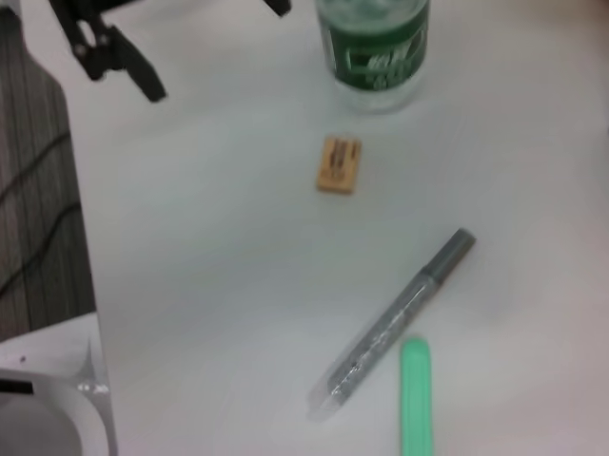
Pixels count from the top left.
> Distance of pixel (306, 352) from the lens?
Around 0.313 m.
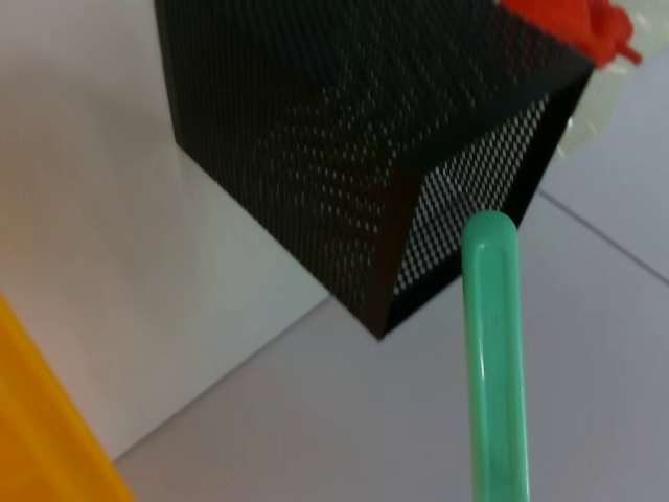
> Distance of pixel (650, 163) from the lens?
Around 0.507 m.
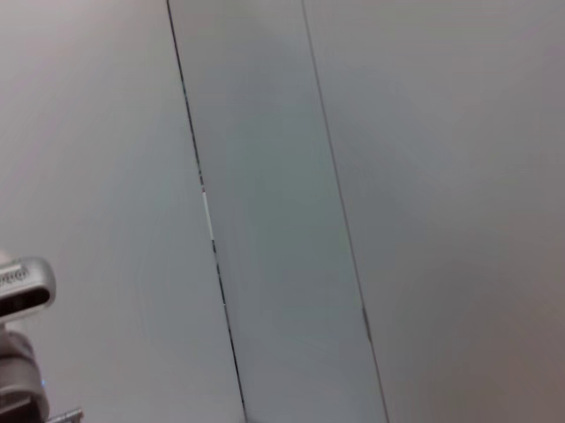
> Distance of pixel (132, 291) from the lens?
Around 0.956 m.
